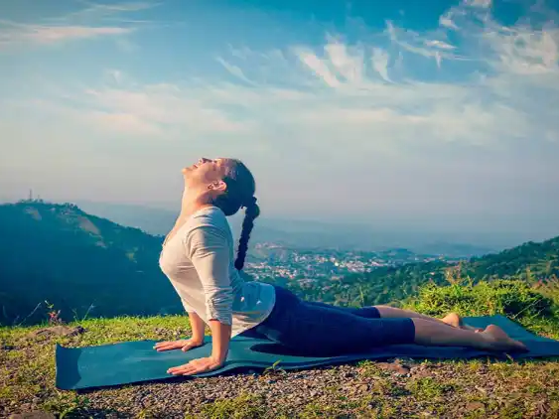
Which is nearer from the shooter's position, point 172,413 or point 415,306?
point 172,413

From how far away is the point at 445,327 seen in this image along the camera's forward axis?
459cm

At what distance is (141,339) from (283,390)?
2.23 metres

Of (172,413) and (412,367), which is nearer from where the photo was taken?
(172,413)

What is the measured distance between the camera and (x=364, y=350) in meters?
4.56

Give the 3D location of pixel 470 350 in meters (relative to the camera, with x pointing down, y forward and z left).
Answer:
(1.08, 4.62, -1.45)

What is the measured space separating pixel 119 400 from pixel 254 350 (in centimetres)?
119

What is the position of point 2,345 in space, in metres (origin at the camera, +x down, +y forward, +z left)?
(1.20, 5.32, 2.44)

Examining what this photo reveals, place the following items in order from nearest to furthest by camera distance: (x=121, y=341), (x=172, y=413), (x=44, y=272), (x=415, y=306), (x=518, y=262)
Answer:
(x=172, y=413) → (x=121, y=341) → (x=415, y=306) → (x=518, y=262) → (x=44, y=272)

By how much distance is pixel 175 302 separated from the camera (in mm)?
13186

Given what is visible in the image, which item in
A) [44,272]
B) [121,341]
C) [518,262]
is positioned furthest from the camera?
[44,272]

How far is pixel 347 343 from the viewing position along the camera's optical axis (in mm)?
4465

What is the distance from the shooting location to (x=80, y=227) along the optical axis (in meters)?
18.6

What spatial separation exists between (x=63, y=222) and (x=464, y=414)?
57.0ft

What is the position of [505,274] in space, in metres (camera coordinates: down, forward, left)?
(1.08, 10.08, -3.76)

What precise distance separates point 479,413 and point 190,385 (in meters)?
1.80

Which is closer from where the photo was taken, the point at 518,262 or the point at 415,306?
the point at 415,306

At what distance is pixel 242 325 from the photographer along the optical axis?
434cm

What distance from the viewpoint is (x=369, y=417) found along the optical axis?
11.2ft

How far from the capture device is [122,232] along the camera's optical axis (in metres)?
17.9

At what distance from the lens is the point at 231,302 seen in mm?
4006

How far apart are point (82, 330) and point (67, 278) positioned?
1026cm

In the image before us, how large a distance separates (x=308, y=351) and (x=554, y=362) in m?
1.86
